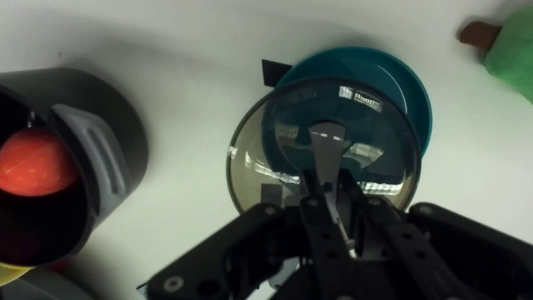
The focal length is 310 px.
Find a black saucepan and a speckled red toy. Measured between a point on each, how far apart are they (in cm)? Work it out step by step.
Black saucepan: at (117, 100), depth ~ 22.2 cm
Speckled red toy: at (38, 162), depth ~ 20.3 cm
Offset in the image plane ~ 6.2 cm
Depth offset = 22.2 - 20.3 = 1.9 cm
Distance = sqrt(offset in the image plane**2 + depth offset**2) = sqrt(6.2**2 + 1.9**2) = 6.5 cm
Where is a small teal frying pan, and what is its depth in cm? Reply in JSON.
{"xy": [354, 62], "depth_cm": 20.2}
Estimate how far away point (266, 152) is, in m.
0.18
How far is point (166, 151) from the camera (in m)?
0.24
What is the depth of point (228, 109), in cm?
22.8
